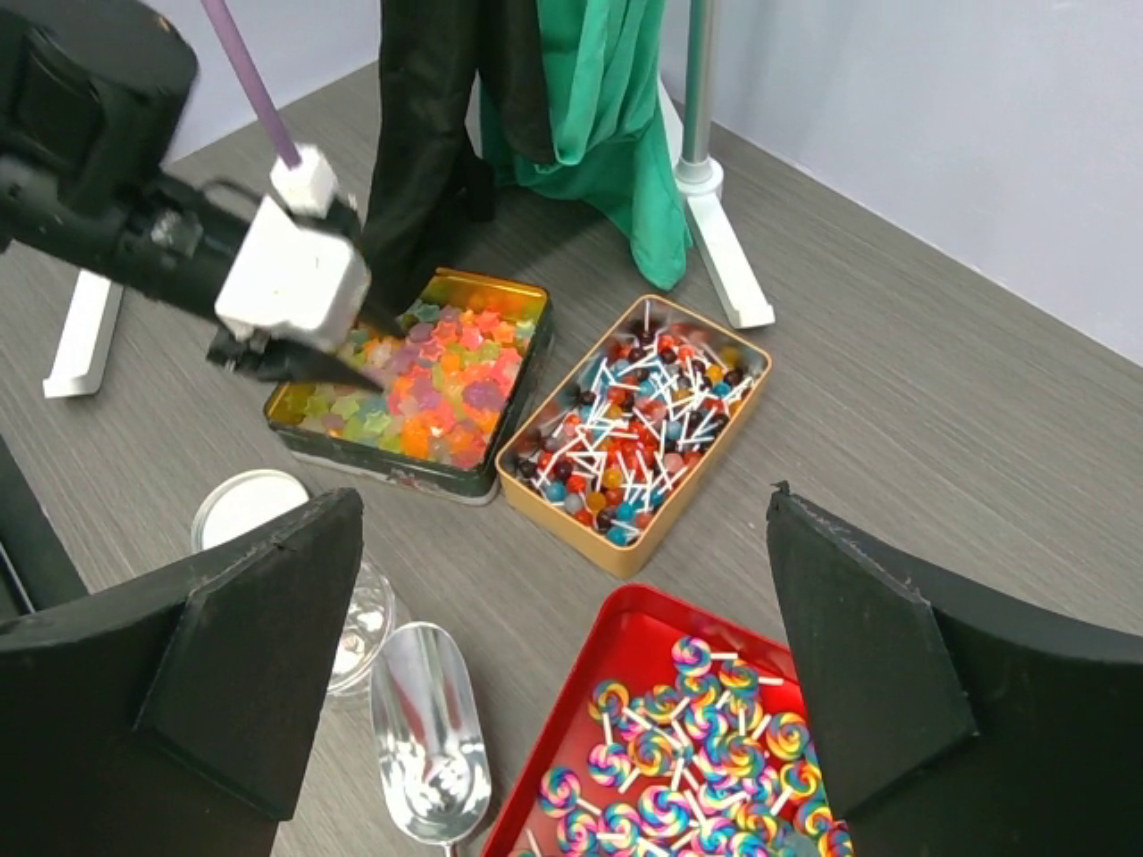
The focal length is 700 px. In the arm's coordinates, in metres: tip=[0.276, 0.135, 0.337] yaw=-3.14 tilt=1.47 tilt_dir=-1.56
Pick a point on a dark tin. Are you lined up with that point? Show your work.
Dark tin: pixel (384, 456)
Spot straight below the gripper: (576, 759)
Error right in the image ≈ -0.132 m
Error up in the image ≈ 0.184 m
Image right, in the arm's axes = (cos(yaw), sin(yaw)) = (cos(-3.14), sin(-3.14)) = (-1.000, -0.002)
Image up, in the arm's axes = (-sin(yaw), cos(yaw)) = (0.002, -1.000)
Move = error right × image right + error up × image up = -0.132 × (-1.000, -0.002) + 0.184 × (0.002, -1.000) = (0.132, -0.184) m
Target = tip + move = (0.276, 0.135) + (0.132, -0.184) = (0.408, -0.049) m
Distance to move = √(0.132² + (-0.184)²) = 0.226 m
Lined up (within 0.02 m)? 0.226 ≥ 0.02, so no
